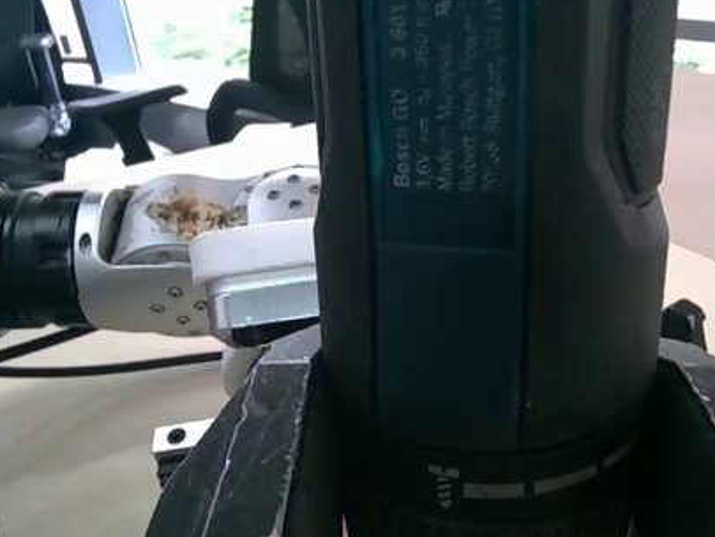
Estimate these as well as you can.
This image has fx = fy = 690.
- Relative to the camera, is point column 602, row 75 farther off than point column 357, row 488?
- No
